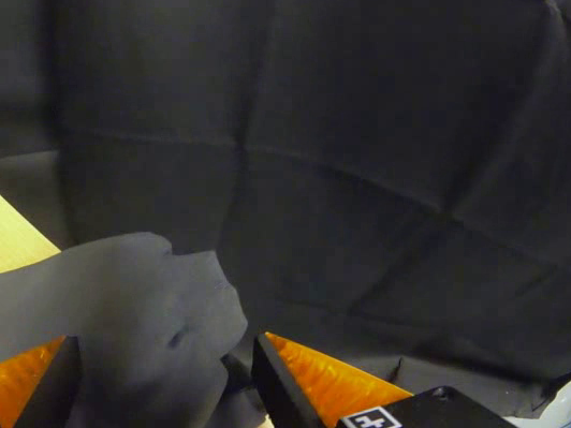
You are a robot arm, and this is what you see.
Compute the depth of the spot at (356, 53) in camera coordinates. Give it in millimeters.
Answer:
350
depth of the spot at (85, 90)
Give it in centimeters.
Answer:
35.8
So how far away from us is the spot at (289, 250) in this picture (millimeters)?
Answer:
536
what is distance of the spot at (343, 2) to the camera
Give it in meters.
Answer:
0.315
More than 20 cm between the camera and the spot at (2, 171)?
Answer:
yep
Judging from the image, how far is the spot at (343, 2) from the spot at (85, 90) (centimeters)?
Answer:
34.4
